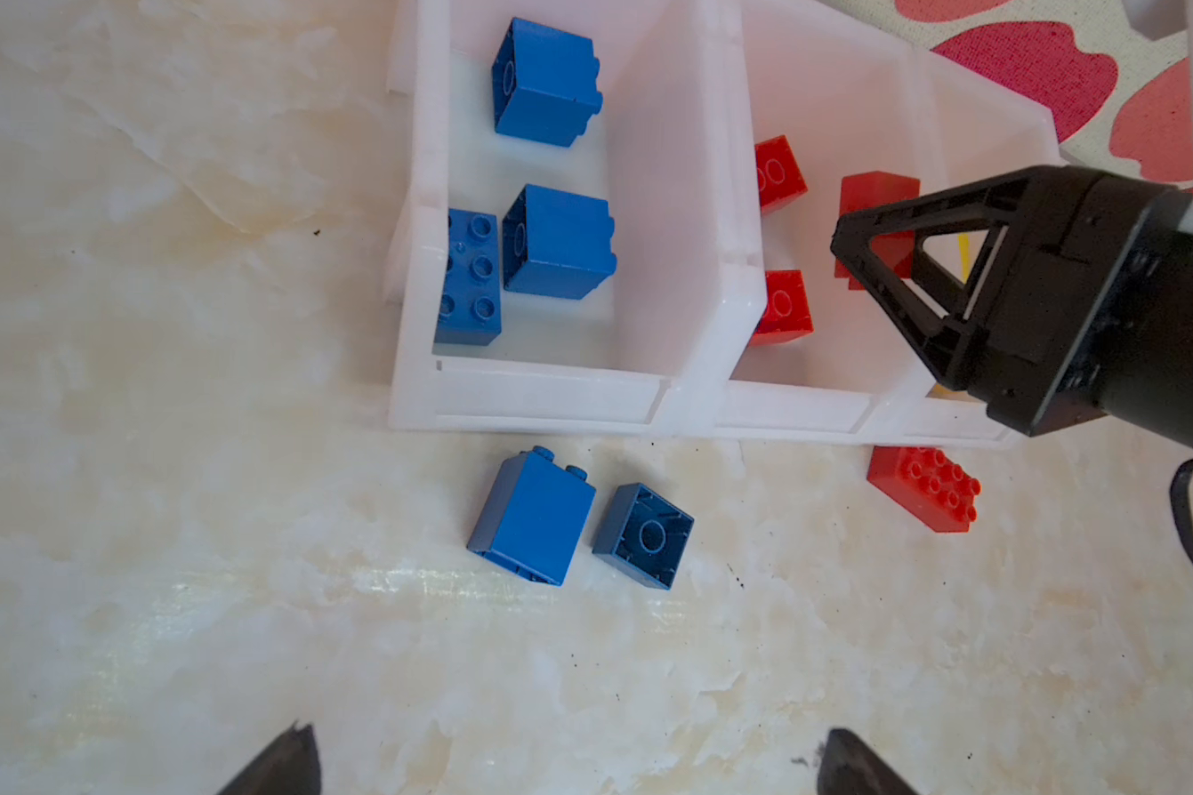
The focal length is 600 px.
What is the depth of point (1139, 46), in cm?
44.5
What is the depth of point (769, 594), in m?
0.298
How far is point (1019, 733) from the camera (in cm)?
35.7
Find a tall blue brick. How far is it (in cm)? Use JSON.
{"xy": [470, 307], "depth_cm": 23.4}
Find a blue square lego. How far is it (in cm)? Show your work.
Location: (536, 510)
Edges: (511, 571), (556, 467)
Size in the image = √((556 - 511)² + (571 - 467)²) = 113 px
Physical size ≈ 4.0 cm
Depth = focal length × physical size / size in the image = 600 × 4.0 / 113 = 21.2 cm
